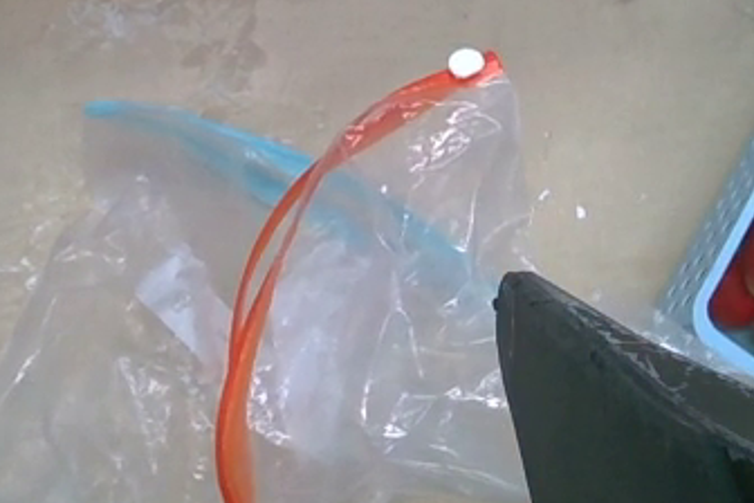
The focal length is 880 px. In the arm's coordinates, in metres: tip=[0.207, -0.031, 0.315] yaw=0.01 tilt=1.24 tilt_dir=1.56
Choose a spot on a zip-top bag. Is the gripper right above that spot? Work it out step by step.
Zip-top bag: at (342, 340)
Spot straight below the gripper: (231, 431)
Offset right in the picture ≈ 0.053 m
Offset up in the picture ≈ 0.047 m
Picture right, in the arm's axes = (cos(yaw), sin(yaw)) = (cos(0.01), sin(0.01)) = (1.000, 0.010)
Picture up, in the arm's axes = (-sin(yaw), cos(yaw)) = (-0.010, 1.000)
Move = offset right · picture right + offset up · picture up = 0.053 · (1.000, 0.010) + 0.047 · (-0.010, 1.000) = (0.053, 0.048) m
Target = tip + move = (0.207, -0.031) + (0.053, 0.048) = (0.260, 0.017) m
Length of the move = √(0.053² + 0.048²) = 0.072 m
Lined up (within 0.02 m)? 0.072 ≥ 0.02, so no
